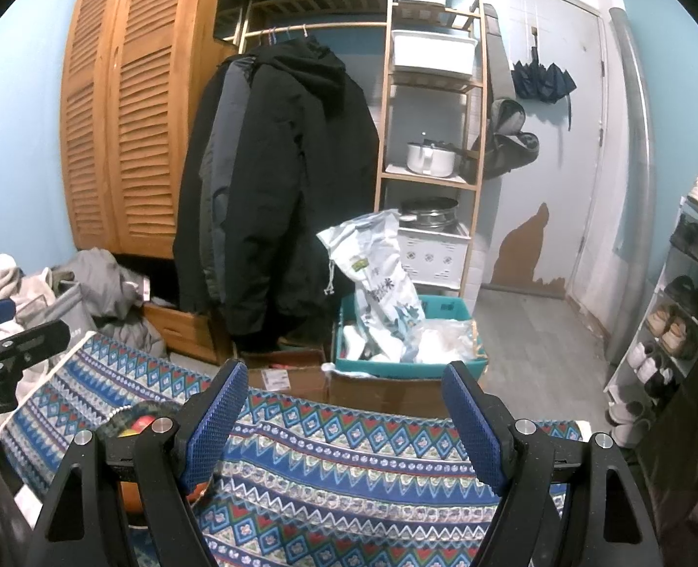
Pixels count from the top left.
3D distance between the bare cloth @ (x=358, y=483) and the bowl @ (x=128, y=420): 16 inches
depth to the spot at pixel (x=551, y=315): 58 inches
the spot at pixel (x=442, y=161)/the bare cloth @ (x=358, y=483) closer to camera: the bare cloth @ (x=358, y=483)
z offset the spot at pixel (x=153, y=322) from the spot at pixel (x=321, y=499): 26 inches
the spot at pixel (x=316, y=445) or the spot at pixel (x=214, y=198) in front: the spot at pixel (x=316, y=445)
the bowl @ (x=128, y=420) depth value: 15 inches
